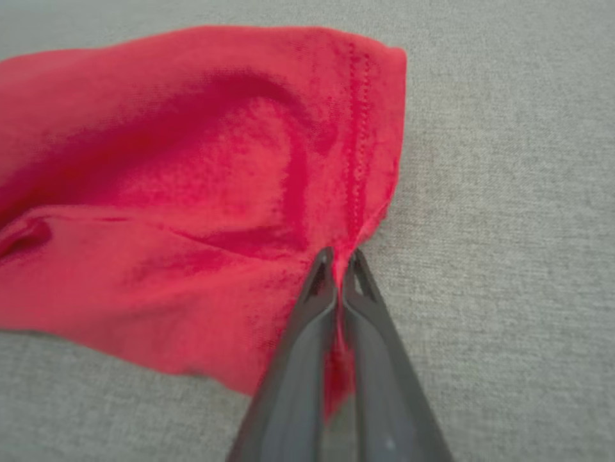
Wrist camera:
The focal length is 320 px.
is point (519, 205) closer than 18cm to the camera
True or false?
true
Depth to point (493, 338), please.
I'd estimate 8.9cm.
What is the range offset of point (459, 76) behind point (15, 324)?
Looks like 4.7cm.
